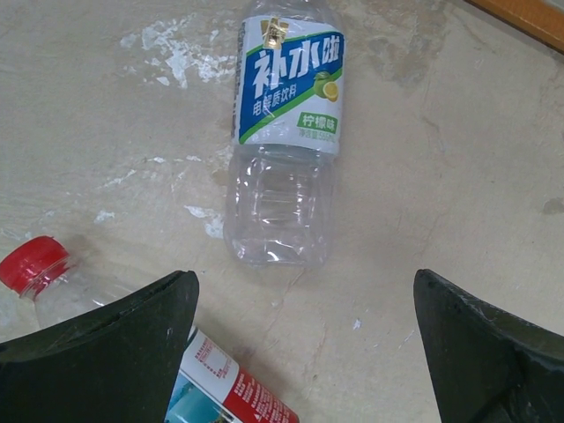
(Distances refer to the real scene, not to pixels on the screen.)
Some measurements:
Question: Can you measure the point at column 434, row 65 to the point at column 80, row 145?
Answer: about 257mm

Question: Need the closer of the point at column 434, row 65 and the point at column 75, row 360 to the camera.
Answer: the point at column 75, row 360

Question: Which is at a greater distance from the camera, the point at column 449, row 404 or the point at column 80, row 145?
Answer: the point at column 80, row 145

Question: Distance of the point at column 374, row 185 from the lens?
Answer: about 279mm

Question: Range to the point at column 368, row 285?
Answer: about 280mm

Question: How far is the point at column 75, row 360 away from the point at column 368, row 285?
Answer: about 229mm

